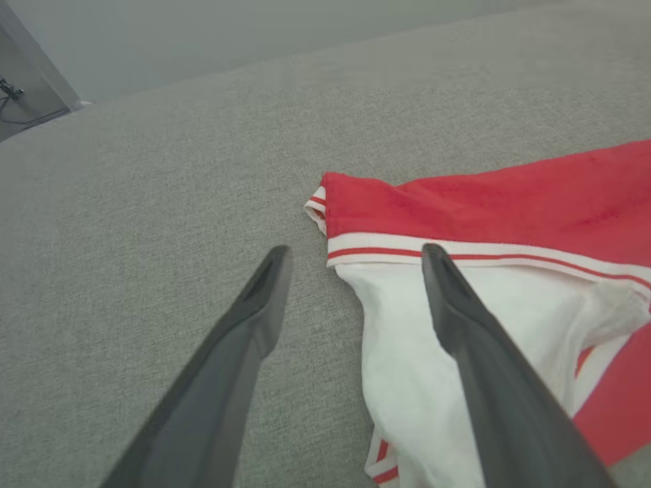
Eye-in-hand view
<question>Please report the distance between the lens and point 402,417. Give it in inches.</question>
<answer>5.4 in</answer>
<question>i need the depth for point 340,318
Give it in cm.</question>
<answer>17.3 cm</answer>
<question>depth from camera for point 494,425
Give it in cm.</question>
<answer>6.1 cm</answer>
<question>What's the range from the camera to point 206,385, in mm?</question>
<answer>67 mm</answer>
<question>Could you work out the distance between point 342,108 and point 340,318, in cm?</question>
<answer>17.2 cm</answer>
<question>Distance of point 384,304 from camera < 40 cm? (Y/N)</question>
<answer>Y</answer>
